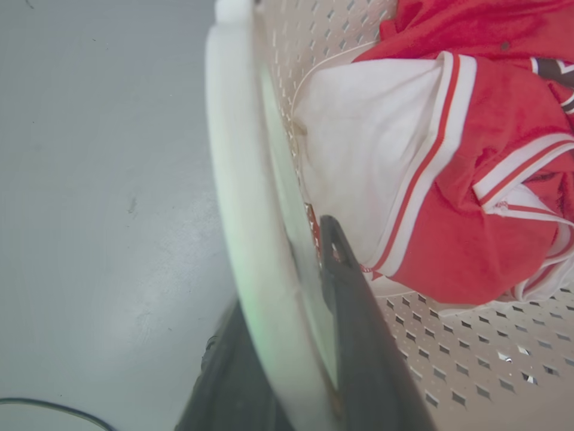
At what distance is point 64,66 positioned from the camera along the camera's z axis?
1.257 ft

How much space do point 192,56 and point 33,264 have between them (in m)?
0.32

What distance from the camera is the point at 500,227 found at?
190 millimetres

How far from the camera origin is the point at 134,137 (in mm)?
372

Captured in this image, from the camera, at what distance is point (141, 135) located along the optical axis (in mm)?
370

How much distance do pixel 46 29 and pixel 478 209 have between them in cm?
52.6

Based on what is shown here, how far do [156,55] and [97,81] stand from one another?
0.08 metres

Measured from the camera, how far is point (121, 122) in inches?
14.82

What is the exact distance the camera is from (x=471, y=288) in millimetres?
198

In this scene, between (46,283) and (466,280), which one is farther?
(46,283)

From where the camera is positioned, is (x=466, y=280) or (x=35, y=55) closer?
(x=466, y=280)

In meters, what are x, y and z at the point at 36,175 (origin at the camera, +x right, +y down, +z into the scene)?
(-0.317, -0.051, 0.390)

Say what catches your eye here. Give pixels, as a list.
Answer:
- crumpled red jersey [470,180]

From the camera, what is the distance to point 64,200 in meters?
0.38

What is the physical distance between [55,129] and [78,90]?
0.06 meters

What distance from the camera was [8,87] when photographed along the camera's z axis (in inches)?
15.17

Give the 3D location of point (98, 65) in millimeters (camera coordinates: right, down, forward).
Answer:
(-239, -192, 383)
